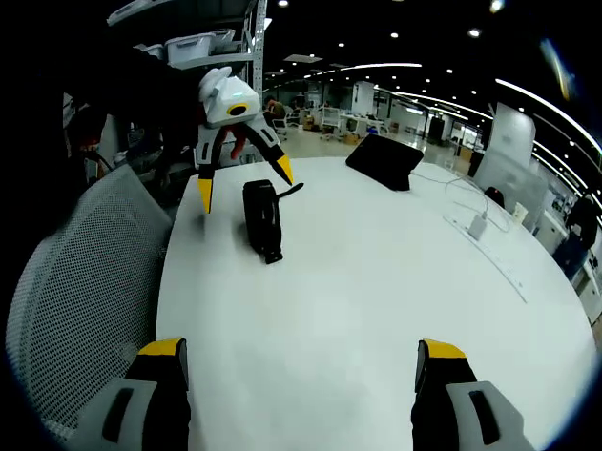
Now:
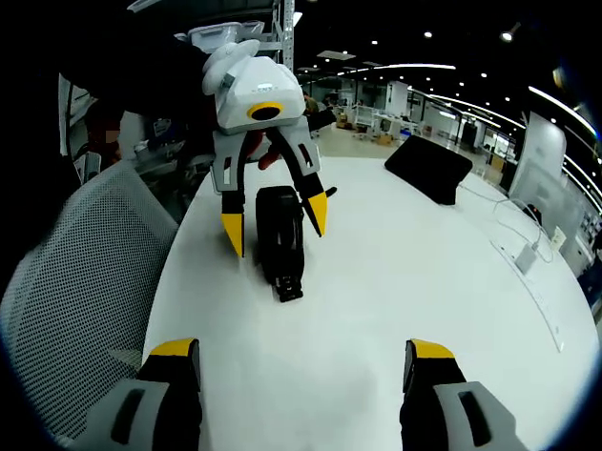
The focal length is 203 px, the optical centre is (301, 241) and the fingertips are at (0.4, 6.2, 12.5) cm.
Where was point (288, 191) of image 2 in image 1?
[267, 182]
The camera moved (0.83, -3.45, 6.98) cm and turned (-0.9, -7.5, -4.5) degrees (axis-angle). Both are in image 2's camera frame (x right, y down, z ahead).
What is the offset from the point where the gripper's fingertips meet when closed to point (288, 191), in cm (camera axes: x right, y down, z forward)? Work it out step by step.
In image 1: (267, 182)
Lens distortion: too large to triangulate
Estimated depth ≈ 19.9 cm
Right of the camera = (x − centre x) × depth ÷ focal length = (288 − 301) × 19.9 ÷ 203 = -1.3 cm
Down from the camera = (y − centre y) × depth ÷ focal length = (191 − 241) × 19.9 ÷ 203 = -4.9 cm
From the fingertips = (right, down, depth) − fingertips = (-1.3, -4.9, 19.9) − (0.4, 6.2, 12.5) = (-1.7, -11.1, 7.4) cm
Is that point where the fingertips would close? no
